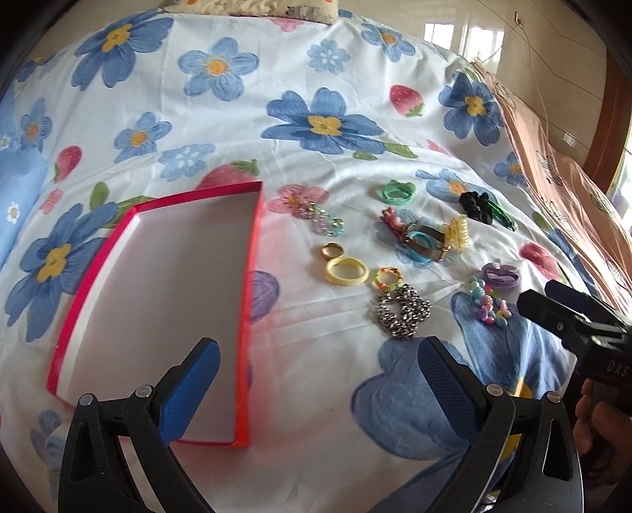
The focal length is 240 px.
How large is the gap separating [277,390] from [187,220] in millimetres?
246

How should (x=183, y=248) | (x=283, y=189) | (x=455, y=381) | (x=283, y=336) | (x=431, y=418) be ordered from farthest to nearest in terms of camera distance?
1. (x=283, y=189)
2. (x=183, y=248)
3. (x=283, y=336)
4. (x=431, y=418)
5. (x=455, y=381)

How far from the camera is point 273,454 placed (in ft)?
0.41

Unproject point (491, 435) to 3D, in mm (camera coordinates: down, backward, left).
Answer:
(46, -43, -48)

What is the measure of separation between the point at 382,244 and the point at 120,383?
0.31 meters

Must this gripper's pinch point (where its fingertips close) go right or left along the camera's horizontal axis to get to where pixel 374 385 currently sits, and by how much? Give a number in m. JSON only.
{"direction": "right", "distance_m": 0.042}

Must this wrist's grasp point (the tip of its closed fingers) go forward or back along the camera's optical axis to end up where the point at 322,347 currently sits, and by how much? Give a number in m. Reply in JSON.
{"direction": "forward", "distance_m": 0.060}

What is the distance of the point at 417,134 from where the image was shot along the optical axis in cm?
57.2

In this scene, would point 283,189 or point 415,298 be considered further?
point 283,189

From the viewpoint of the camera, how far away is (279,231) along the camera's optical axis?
0.944 feet

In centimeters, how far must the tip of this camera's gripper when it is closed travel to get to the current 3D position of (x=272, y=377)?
6.7

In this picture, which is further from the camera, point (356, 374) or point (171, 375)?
point (356, 374)

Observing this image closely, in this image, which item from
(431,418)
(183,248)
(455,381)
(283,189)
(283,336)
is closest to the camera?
(455,381)

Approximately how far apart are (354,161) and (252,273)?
28.3 cm

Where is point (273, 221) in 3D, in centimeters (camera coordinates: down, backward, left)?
(-5.9, -29.7, 5.6)

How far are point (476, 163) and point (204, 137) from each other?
0.72 m

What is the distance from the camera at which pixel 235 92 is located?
40.5cm

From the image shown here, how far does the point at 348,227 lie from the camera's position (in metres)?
0.30

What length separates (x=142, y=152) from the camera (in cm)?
37.2

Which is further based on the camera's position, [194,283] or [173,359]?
[194,283]

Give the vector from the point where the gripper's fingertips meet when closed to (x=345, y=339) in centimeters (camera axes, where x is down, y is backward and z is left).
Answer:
(2.2, -6.8, -2.2)

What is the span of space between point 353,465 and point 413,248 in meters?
0.24

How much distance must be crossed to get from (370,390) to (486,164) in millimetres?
732

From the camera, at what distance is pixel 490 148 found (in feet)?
1.82

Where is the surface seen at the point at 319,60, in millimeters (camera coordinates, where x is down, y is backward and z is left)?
(-515, -443, -2)

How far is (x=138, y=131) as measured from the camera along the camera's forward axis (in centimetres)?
36.7

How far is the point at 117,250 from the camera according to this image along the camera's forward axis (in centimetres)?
23.5
